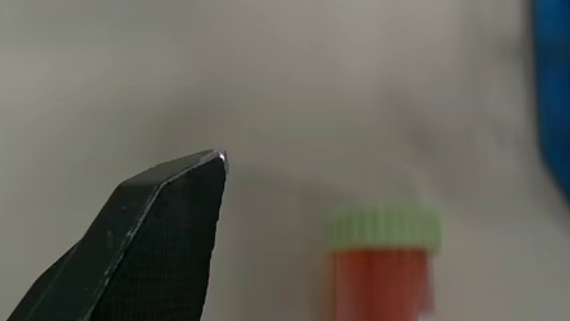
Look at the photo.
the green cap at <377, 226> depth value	13.4 centimetres
